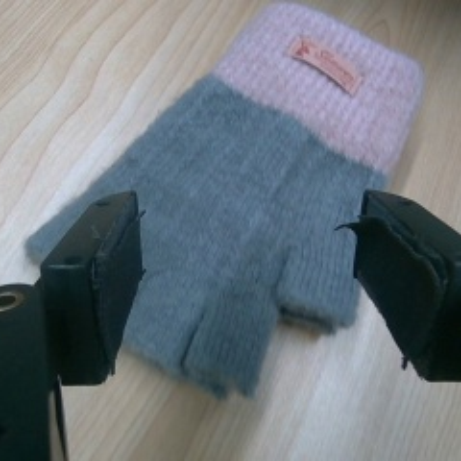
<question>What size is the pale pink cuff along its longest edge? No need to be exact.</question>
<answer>Around 8 cm.</answer>
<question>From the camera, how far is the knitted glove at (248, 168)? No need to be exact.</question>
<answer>Around 17 cm.</answer>
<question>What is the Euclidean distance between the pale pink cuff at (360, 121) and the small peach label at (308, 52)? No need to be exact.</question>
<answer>Around 3 cm.</answer>
